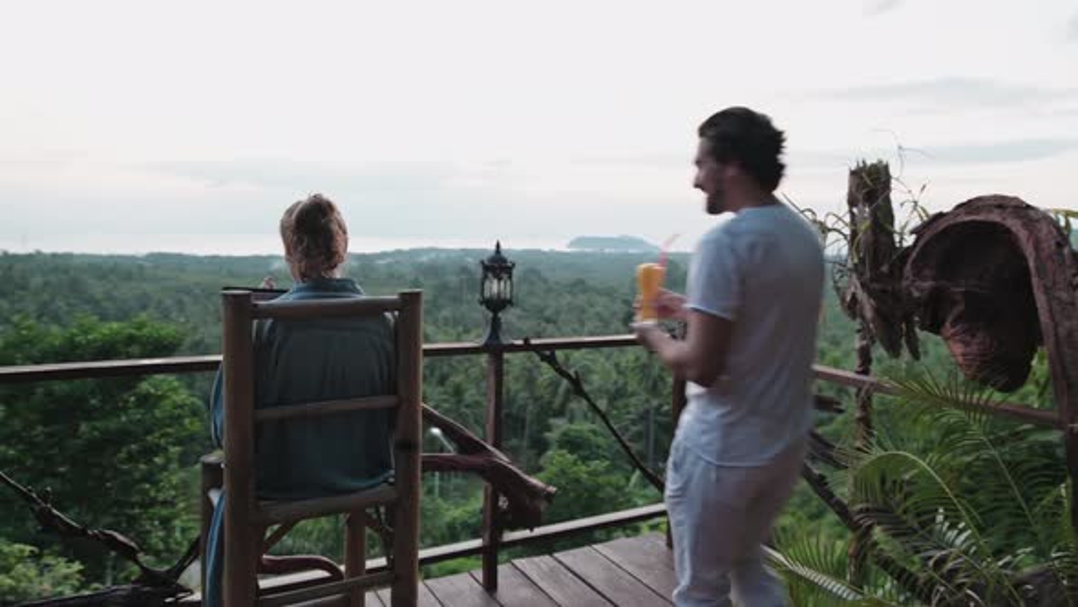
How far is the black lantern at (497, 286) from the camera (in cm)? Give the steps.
Edges: (498, 240), (495, 344)
Physical size ≈ 37.1 cm
Apparent size = sqrt((498 - 495)^2 + (344 - 240)^2) = 104 px
Focal length ≈ 720 px
Depth = focal length * physical size / apparent size = 720 * 37.1 / 104 = 256.8 cm
